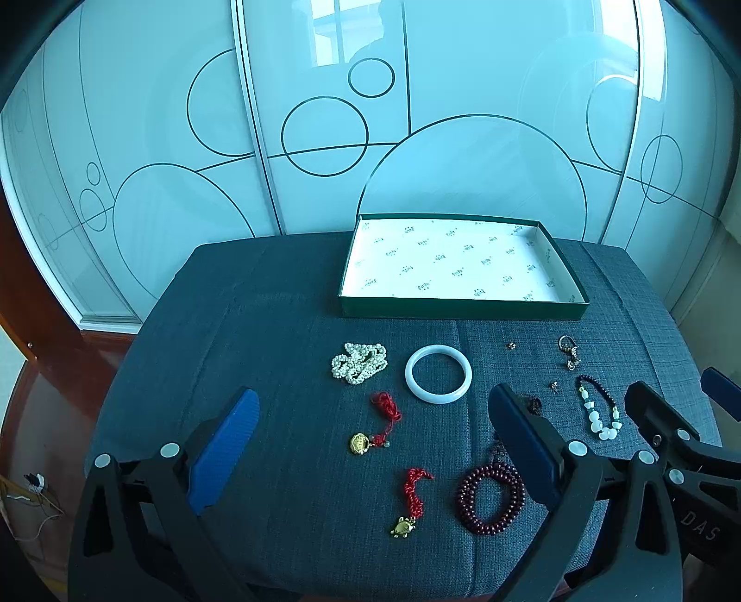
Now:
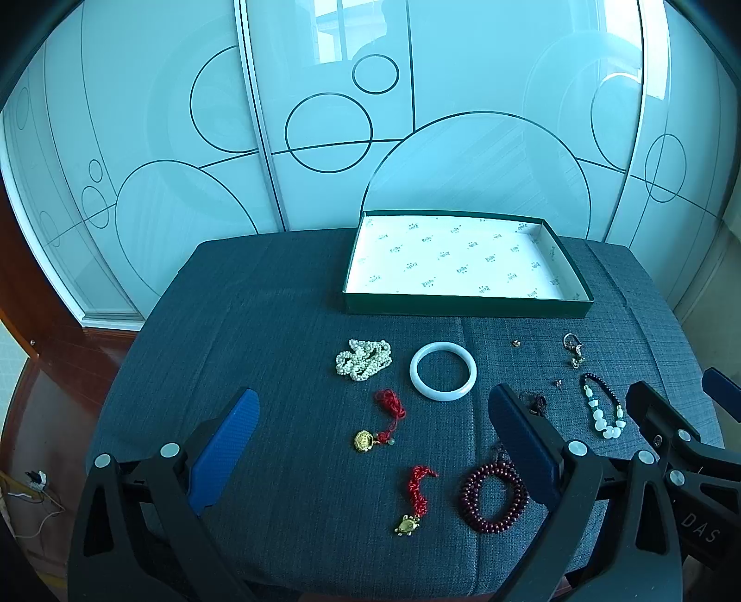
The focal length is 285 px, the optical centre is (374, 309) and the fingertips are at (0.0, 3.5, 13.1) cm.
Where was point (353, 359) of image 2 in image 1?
[349, 363]
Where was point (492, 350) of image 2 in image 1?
[487, 353]
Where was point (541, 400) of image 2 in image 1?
[536, 402]
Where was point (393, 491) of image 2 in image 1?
[390, 493]
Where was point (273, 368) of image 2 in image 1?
[270, 371]
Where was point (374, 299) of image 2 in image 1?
[370, 303]
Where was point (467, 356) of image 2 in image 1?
[462, 359]
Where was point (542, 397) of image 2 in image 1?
[537, 399]
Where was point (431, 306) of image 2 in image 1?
[427, 309]
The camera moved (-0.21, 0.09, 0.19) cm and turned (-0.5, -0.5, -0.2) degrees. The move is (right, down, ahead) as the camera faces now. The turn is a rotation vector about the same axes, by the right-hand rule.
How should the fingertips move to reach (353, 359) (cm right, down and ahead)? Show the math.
In image 1: (349, 363)
Lens distortion: small
With the camera's turn undone = (349, 363) rotated by (0.5, 0.5, 0.2) degrees = (351, 360)
Disparity in x = 351 - 353 = -2 px, too small to triangulate
Estimated depth ≈ 29.9 cm
Right of the camera = (x - centre x) * depth / focal length = (353 - 374) * 29.9 / 285 = -2.2 cm
Down from the camera = (y - centre y) * depth / focal length = (359 - 309) * 29.9 / 285 = 5.2 cm
From the fingertips = (right, down, depth) - fingertips = (-2.2, 5.2, 29.9) - (0.0, 3.5, 13.1) = (-2.2, 1.7, 16.8) cm
If I closed now, would that point be between the fingertips? no
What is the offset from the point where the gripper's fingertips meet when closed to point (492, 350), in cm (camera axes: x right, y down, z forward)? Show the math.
In image 1: (487, 353)
Lens distortion: small
With the camera's turn undone = (487, 353) rotated by (0.5, 0.5, 0.2) degrees = (490, 351)
Disparity in x = 490 - 492 = -2 px, too small to triangulate
Estimated depth ≈ 29.8 cm
Right of the camera ≈ 13.2 cm
Down from the camera ≈ 4.6 cm
From the fingertips = (right, down, depth) - fingertips = (13.2, 4.6, 29.8) - (0.0, 3.5, 13.1) = (13.2, 1.1, 16.7) cm
If I closed now, would that point be between the fingertips? no
